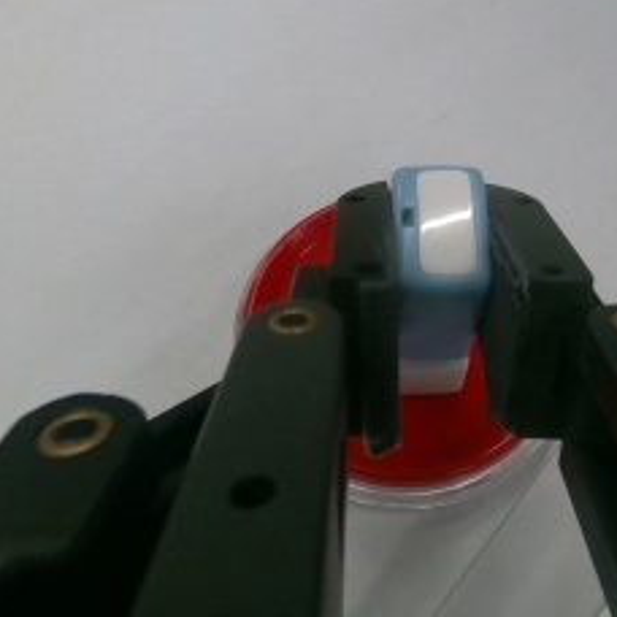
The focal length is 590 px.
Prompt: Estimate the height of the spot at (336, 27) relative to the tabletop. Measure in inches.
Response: 0.0

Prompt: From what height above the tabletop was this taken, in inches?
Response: 5.3

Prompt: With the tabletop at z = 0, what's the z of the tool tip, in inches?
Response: 1.7

